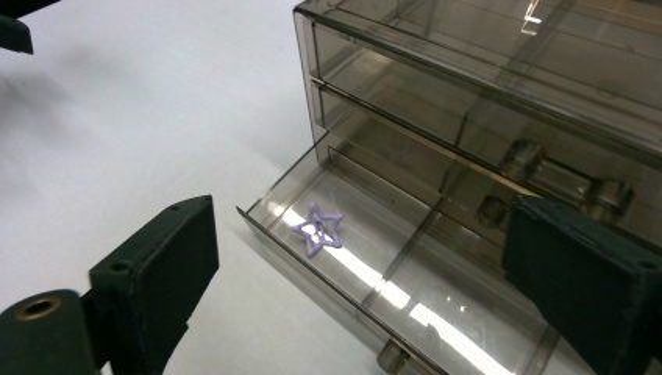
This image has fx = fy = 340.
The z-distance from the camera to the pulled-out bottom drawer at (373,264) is 18.3 cm.
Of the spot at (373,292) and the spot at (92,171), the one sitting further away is the spot at (92,171).
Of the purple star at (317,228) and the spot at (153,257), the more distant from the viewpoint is the purple star at (317,228).
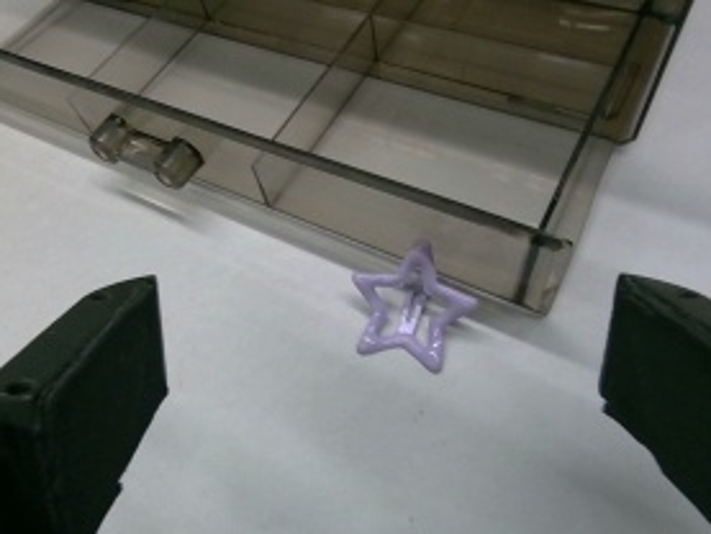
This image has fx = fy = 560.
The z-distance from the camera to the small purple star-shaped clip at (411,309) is 13.6 cm.
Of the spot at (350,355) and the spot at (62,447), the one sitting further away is the spot at (350,355).
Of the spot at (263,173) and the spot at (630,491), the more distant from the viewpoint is the spot at (263,173).
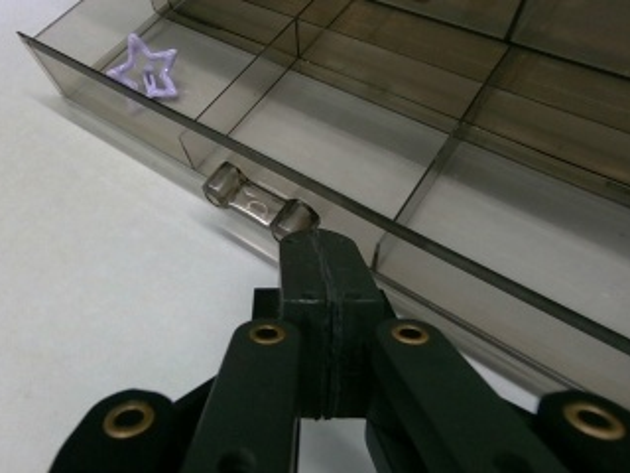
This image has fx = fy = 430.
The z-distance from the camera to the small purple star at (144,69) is 17.4 cm.
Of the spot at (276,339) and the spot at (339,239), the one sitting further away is the spot at (339,239).
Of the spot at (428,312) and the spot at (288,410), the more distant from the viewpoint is the spot at (428,312).
